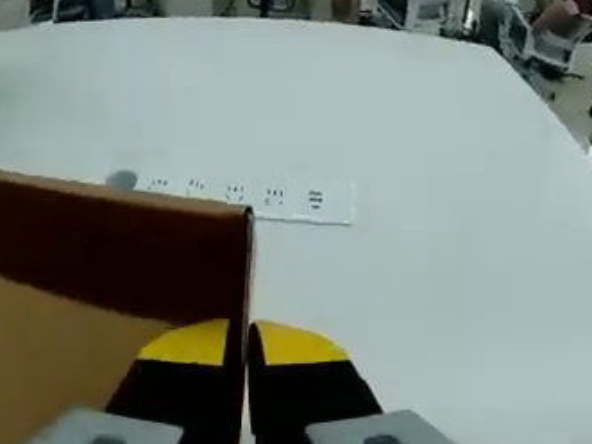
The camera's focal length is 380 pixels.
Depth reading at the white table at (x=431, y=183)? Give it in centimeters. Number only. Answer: 42.4
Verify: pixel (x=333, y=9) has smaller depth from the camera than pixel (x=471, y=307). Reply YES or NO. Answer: NO
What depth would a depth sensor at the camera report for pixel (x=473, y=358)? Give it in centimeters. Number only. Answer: 28.0
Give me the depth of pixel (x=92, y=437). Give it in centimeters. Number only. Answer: 5.6
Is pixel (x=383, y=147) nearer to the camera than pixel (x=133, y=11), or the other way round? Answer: pixel (x=383, y=147)
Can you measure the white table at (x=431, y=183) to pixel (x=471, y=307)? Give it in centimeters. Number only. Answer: 16.3
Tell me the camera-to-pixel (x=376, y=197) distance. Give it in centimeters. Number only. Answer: 40.2
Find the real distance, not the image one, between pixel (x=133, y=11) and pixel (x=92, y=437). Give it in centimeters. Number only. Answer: 327.6
